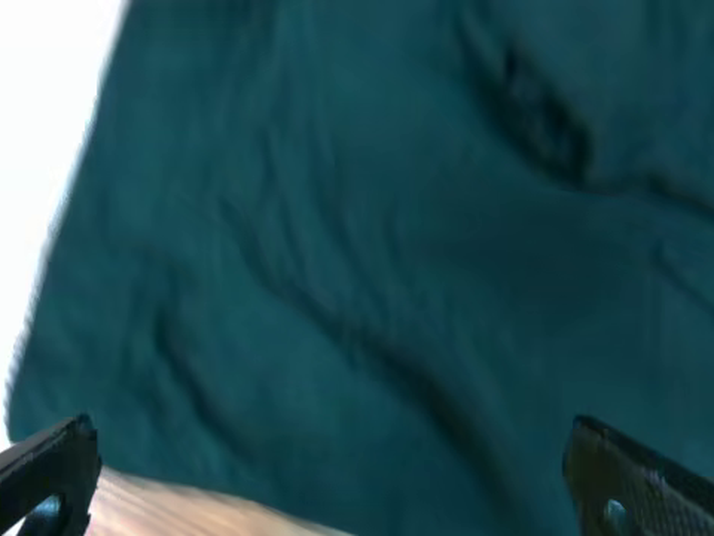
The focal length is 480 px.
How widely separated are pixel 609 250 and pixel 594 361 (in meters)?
0.07

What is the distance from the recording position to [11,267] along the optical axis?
0.22 meters

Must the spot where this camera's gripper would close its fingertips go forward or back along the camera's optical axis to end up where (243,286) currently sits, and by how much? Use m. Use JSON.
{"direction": "forward", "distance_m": 0.151}

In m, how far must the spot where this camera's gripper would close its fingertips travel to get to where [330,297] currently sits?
0.16

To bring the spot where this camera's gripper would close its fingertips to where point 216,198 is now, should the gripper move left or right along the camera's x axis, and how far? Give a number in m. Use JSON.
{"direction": "left", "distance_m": 0.066}

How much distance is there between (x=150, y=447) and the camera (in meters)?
0.24

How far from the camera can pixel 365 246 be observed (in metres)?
0.26

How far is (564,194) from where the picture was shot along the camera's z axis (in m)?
0.29

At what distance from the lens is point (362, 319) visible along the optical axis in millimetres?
262

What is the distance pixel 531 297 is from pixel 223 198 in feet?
0.60

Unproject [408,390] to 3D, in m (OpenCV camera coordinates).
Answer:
(0.028, 0.068, 0.270)

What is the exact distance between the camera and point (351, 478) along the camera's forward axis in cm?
26.4

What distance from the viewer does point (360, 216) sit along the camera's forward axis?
0.26 meters

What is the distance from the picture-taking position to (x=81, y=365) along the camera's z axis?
228 millimetres

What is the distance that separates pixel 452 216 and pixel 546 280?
70 millimetres

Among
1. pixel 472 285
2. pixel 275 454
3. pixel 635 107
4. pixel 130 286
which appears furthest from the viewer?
pixel 635 107

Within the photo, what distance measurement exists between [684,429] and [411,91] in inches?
10.89

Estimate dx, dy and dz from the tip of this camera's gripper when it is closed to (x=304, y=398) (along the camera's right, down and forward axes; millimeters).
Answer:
(-23, 35, 161)

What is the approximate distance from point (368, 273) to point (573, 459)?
174 millimetres

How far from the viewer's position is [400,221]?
26.5 cm

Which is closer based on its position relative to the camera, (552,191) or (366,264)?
(366,264)

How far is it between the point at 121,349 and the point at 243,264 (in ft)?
0.24

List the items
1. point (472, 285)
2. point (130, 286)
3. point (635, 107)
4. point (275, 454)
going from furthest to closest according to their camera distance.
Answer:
point (635, 107)
point (472, 285)
point (275, 454)
point (130, 286)

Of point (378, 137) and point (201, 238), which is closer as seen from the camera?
point (201, 238)

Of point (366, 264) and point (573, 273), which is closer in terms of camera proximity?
point (366, 264)

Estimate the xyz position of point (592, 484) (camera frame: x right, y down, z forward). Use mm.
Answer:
(42, 39, 87)

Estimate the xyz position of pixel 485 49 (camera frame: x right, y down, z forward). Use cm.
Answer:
(7.2, -12.3, 27.4)
